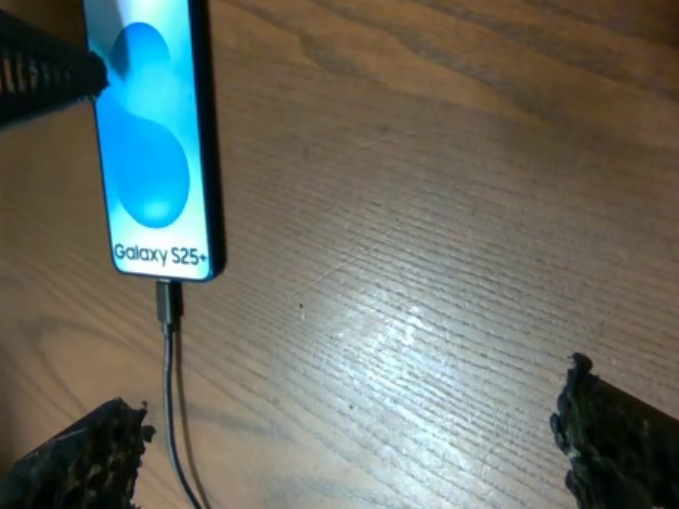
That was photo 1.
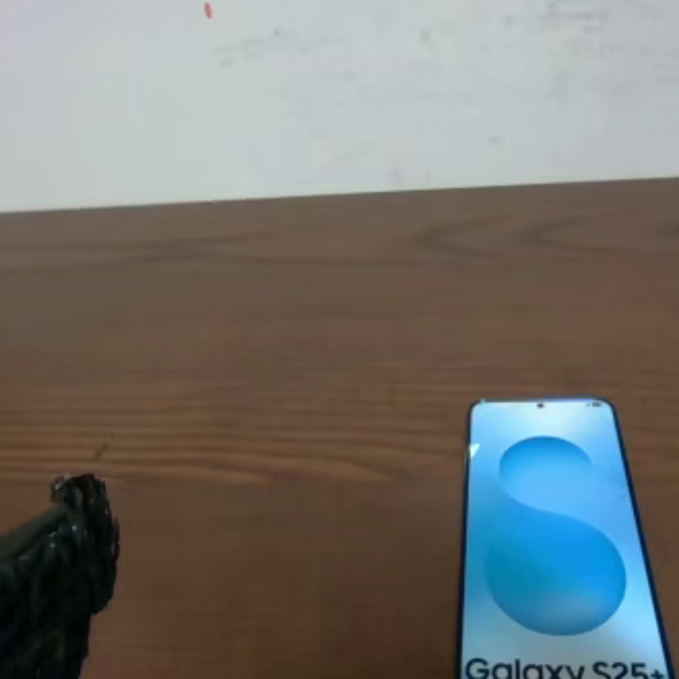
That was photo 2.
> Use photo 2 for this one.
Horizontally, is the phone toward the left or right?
right
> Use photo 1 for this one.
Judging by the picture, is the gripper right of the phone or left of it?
right
